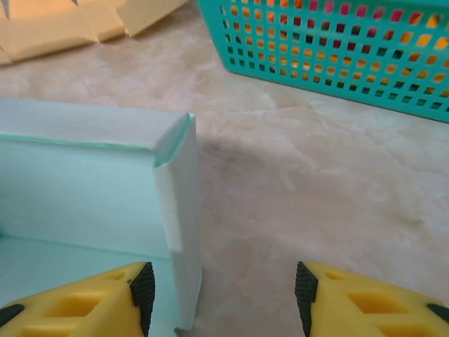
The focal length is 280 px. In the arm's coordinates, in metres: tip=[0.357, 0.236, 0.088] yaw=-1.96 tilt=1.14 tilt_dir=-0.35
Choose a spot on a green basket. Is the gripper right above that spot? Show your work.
Green basket: at (377, 53)
Where the gripper would land: (238, 322)
Offset right in the image ≈ 0.112 m
Offset up in the image ≈ 0.163 m
Image right, in the arm's axes = (cos(yaw), sin(yaw)) = (cos(-1.96), sin(-1.96)) = (-0.379, -0.925)
Image up, in the arm's axes = (-sin(yaw), cos(yaw)) = (0.925, -0.379)
Move = offset right * image right + offset up * image up = 0.112 * (-0.379, -0.925) + 0.163 * (0.925, -0.379) = (0.108, -0.165) m
Target = tip + move = (0.357, 0.236) + (0.108, -0.165) = (0.465, 0.071) m
Distance to move = sqrt(0.108^2 + (-0.165)^2) = 0.197 m
Lined up (within 0.02 m)? 0.197 >= 0.02, so no
